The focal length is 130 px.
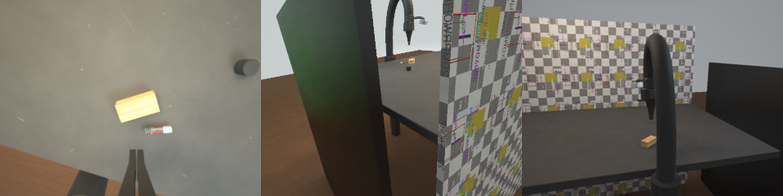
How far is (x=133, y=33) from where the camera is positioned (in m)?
0.209

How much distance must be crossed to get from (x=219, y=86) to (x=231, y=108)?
2.17 inches

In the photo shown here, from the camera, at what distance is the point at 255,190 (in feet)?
0.978

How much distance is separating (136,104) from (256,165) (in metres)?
0.311

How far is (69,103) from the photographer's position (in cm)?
24.6

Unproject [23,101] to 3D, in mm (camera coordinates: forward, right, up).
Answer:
(247, -203, -6)

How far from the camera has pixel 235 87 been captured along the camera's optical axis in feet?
0.754

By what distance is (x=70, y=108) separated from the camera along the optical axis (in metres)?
0.249

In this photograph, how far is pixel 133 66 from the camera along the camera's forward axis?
0.224 metres

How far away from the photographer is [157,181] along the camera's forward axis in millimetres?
295

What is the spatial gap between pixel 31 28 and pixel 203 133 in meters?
0.370

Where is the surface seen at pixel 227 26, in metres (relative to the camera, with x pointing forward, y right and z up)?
(0.202, 0.161, 0.119)

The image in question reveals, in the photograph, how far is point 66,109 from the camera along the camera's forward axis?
0.820 ft

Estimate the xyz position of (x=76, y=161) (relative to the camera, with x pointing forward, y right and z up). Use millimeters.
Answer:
(284, -118, -137)

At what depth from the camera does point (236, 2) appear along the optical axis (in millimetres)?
191
